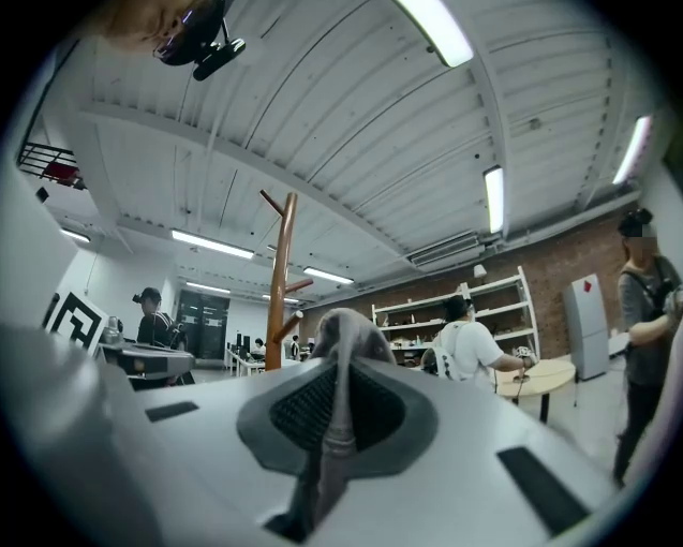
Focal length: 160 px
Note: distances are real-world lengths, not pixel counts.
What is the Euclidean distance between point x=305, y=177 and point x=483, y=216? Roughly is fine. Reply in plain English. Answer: Measured in 3D, the distance from point x=305, y=177 to point x=483, y=216 is 2.6 m.
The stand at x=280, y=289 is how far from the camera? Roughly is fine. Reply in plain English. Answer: The estimated depth of the stand at x=280, y=289 from the camera is 0.3 m.
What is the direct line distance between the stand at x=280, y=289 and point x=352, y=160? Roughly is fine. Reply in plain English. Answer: As the crow flies, the stand at x=280, y=289 to point x=352, y=160 is 1.6 m.
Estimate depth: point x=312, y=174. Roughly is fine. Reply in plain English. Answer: The distance from the camera to point x=312, y=174 is 1.5 m.
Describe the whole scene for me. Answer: A fisheye view of an indoor workshop or lab, with a pale surface and a dark gripper-like part in the foreground and a brown post with pegs just beyond it. Several people are working around the room, some at tables, with shelving along the back wall. Long ceiling lights run overhead.
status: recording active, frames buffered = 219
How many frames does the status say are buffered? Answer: The status says 219 frames are buffered.
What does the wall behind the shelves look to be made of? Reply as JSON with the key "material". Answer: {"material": "brick"}
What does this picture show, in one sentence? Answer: It's a wide fisheye shot of a workshop-like room where several people are standing or working at tables, with a brown pegged post near the camera.
